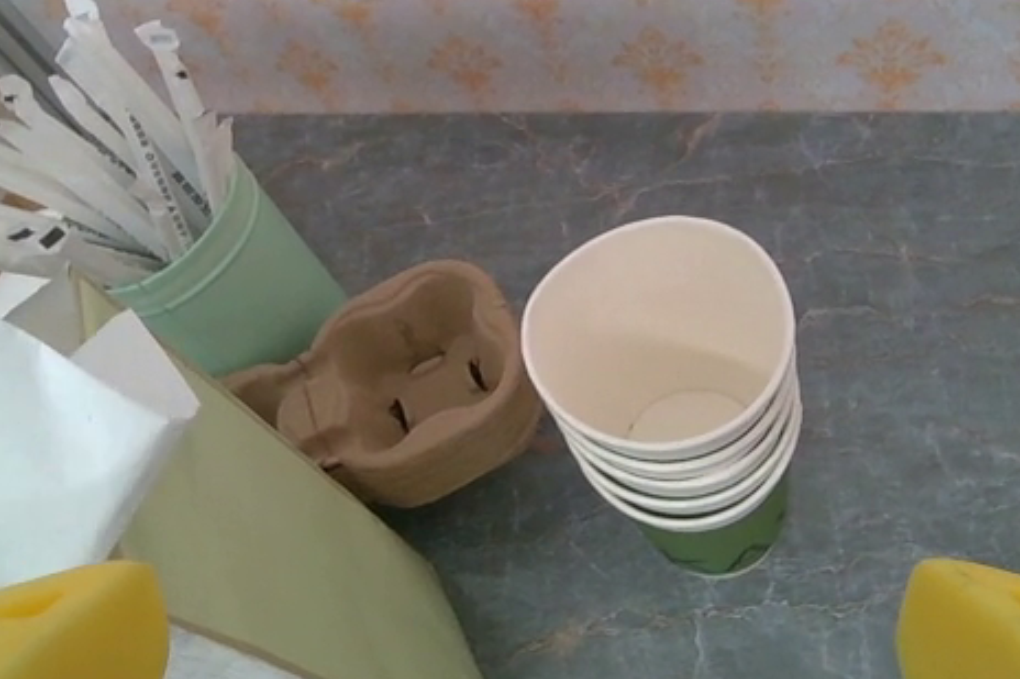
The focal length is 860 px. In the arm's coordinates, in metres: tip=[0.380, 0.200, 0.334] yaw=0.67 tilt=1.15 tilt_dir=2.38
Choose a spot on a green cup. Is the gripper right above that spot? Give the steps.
Green cup: pixel (245, 286)
Spot straight below the gripper: below the picture
Offset right in the picture ≈ -0.208 m
Offset up in the picture ≈ 0.235 m
Picture right, in the arm's axes = (cos(yaw), sin(yaw)) = (cos(0.67), sin(0.67)) = (0.784, 0.621)
Picture up, in the arm's axes = (-sin(yaw), cos(yaw)) = (-0.621, 0.784)
Move = offset right × picture right + offset up × picture up = -0.208 × (0.784, 0.621) + 0.235 × (-0.621, 0.784) = (-0.309, 0.055) m
New position = tip + move = (0.380, 0.200) + (-0.309, 0.055) = (0.071, 0.255) m
Distance to move = √((-0.309)² + 0.055²) = 0.314 m
Lined up (within 0.02 m)? 0.314 ≥ 0.02, so no
